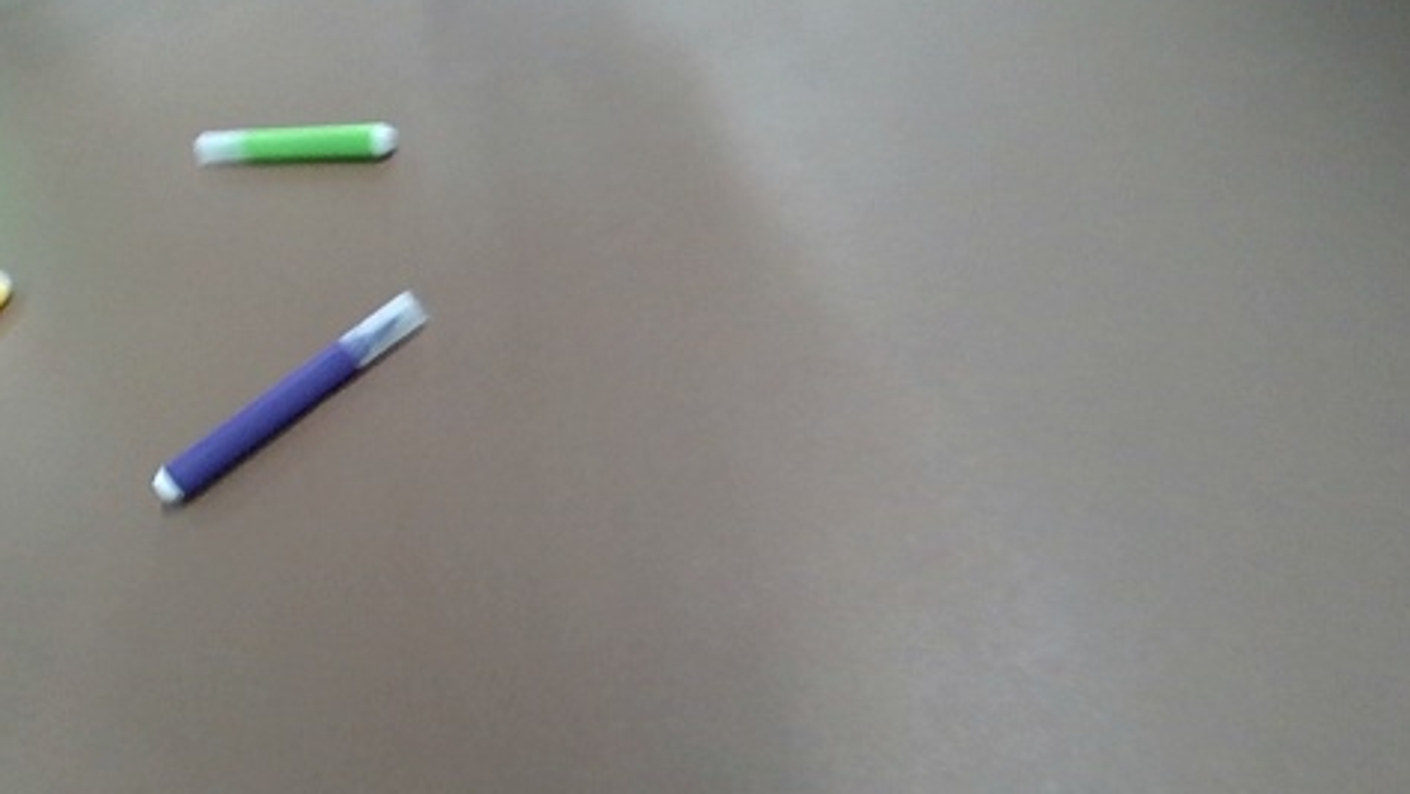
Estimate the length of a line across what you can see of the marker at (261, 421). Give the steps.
Real span ~ 13.5 cm
Edge pixels: (158, 496), (420, 306)
Span in the image = sqrt((420 - 158)**2 + (496 - 306)**2) = 324 px
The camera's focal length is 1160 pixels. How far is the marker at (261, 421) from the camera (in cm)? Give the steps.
Distance from the camera = focal length * real span / span in the image = 1160 * 13.5 / 324 = 48.3 cm
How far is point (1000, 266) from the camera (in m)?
0.409
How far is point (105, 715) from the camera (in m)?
0.415
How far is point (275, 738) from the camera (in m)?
0.383
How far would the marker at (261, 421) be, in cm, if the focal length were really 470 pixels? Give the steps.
Distance from the camera = focal length * real span / span in the image = 470 * 13.5 / 324 = 19.6 cm
